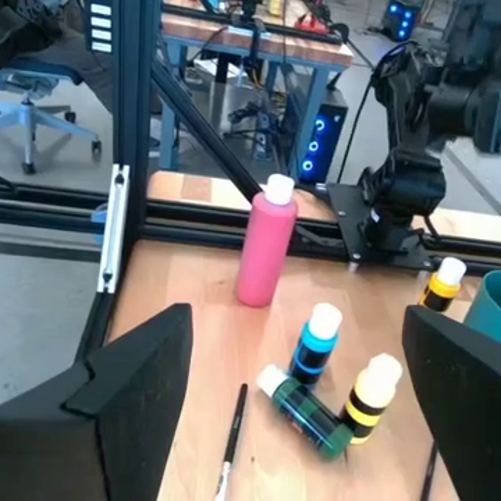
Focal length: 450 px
the white cap located at (326, 319) horizontal side vs hand ... right
the pink bottle forward distance from tips along the approach axis (m) ... 0.357
